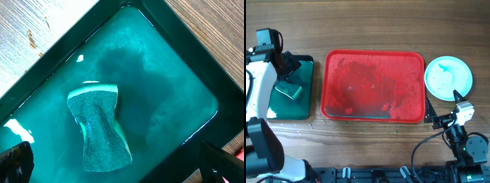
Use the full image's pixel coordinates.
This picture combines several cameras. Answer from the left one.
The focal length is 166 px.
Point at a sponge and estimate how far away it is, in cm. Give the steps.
Location: (100, 127)
Edge pixels: (90, 85), (107, 171)
Apparent span = √((107 − 90)² + (171 − 85)²) = 88 px
Actual span ≈ 9.5 cm
Distance = focal length × actual span ÷ apparent span = 166 × 9.5 ÷ 88 = 17.9 cm
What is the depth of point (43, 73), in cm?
17.9
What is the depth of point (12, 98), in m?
0.173
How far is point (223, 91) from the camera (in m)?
0.181
